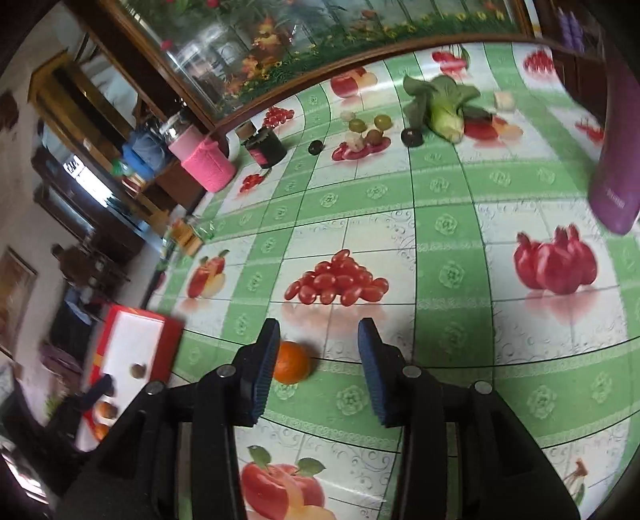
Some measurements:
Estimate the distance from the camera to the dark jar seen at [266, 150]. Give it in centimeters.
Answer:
It's roughly 38.3 cm from the lens.
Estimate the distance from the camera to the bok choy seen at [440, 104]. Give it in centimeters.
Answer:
It's roughly 22.4 cm from the lens.
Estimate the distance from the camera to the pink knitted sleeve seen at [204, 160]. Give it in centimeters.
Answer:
It's roughly 40.8 cm from the lens.
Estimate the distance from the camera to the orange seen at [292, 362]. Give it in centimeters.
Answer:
It's roughly 16.2 cm from the lens.
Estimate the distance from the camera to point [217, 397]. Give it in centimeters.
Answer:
It's roughly 6.3 cm from the lens.
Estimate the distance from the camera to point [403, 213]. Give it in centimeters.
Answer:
It's roughly 21.8 cm from the lens.
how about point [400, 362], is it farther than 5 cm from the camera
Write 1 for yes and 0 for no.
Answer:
1
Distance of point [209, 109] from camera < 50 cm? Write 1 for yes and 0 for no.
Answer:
0
